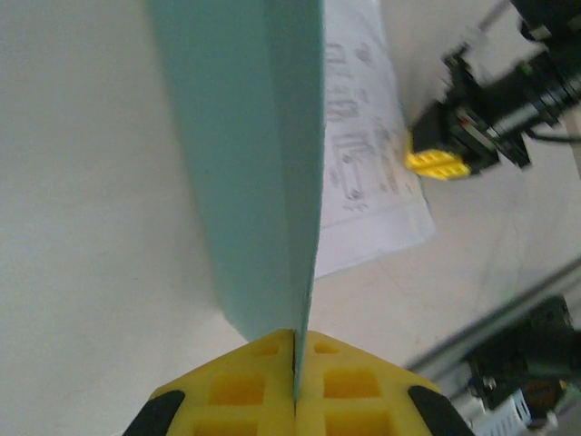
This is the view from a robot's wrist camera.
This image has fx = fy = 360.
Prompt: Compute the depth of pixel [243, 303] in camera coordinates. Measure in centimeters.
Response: The depth is 26.0 cm.

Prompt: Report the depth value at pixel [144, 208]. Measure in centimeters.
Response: Depth: 27.0 cm.

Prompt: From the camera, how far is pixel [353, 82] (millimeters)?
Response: Around 374 mm.

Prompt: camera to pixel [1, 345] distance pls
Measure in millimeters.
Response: Pixel [1, 345] sits about 223 mm away.

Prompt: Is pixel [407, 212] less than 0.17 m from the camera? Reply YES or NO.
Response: NO

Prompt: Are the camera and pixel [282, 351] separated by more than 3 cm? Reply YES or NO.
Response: YES

